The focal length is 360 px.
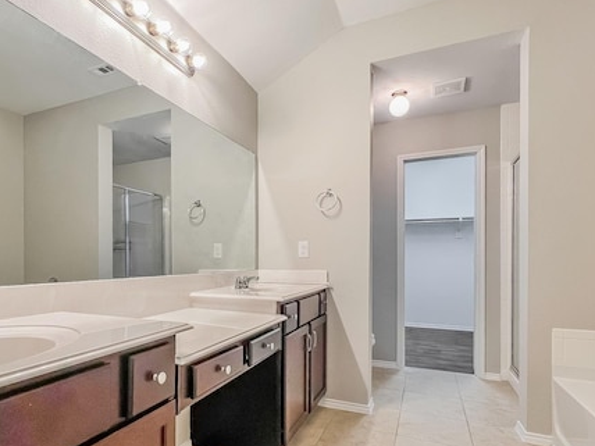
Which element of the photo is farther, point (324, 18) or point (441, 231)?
point (441, 231)

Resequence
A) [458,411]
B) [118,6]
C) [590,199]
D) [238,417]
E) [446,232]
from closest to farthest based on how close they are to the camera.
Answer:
[118,6] < [238,417] < [590,199] < [458,411] < [446,232]

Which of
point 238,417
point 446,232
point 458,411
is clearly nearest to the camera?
point 238,417

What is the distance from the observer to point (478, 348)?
3.32 meters

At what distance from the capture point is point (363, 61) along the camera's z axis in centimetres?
259

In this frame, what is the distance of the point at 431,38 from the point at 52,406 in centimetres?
269

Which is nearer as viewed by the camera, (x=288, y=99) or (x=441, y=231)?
(x=288, y=99)

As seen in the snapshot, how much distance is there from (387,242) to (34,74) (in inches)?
120

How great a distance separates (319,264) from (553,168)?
1.44 metres

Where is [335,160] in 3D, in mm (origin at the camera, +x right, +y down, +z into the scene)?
(246, -428, 2597)

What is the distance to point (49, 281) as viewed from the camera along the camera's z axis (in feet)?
3.91

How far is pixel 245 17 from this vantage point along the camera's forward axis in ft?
7.05

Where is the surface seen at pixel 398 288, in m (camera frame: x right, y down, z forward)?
(0.91, 0.62, 3.50)

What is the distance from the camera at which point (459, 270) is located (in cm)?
553

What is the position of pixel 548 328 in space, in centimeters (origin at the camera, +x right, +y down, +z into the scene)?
(136, 59, 217)

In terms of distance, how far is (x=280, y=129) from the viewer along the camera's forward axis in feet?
9.03

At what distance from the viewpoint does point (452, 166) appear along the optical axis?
559cm

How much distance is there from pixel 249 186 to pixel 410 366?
2360 mm

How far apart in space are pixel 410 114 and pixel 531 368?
2280mm

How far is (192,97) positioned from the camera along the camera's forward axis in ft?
6.57

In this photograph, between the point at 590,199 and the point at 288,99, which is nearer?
the point at 590,199

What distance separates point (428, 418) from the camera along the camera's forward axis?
239 cm

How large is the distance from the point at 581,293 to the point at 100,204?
248 cm
